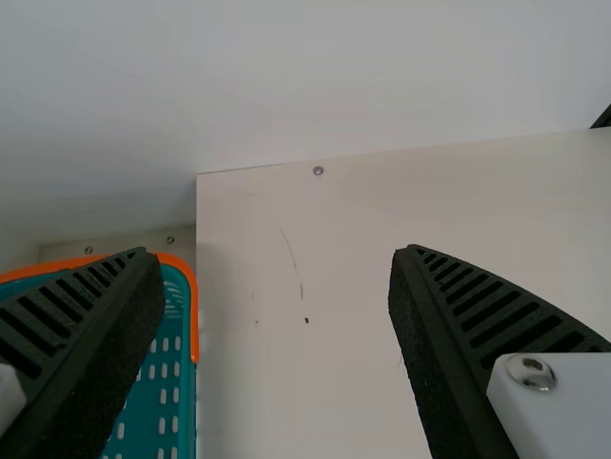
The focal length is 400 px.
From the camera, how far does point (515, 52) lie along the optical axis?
0.43m

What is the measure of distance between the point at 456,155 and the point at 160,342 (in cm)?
46.7

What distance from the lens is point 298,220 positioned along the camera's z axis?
52.5 cm

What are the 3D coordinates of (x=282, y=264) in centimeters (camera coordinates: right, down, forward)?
(-2.8, 4.4, 49.7)

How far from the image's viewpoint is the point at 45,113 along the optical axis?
17.04 inches

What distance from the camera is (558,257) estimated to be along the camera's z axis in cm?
48.9

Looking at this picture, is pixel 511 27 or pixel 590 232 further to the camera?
pixel 590 232

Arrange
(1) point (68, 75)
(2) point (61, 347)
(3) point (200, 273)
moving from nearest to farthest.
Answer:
(2) point (61, 347)
(1) point (68, 75)
(3) point (200, 273)

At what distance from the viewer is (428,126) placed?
0.53 meters

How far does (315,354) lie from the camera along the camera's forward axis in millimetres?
446

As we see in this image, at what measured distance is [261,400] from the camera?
1.397ft

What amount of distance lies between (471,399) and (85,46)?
43.4 centimetres

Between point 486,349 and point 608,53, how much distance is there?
53.8 centimetres

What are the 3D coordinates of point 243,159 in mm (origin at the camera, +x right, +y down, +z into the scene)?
(-86, -96, 545)

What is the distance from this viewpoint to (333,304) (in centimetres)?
47.2

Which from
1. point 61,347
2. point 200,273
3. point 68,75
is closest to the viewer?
point 61,347

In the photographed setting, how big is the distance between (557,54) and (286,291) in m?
0.42

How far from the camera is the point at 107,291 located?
9.7cm

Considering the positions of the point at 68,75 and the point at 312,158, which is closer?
the point at 68,75

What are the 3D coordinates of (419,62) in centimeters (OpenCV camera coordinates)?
(12.6, -18.5, 43.2)

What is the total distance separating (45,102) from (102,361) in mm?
445

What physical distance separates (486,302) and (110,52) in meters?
0.41

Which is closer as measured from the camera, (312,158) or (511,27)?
(511,27)
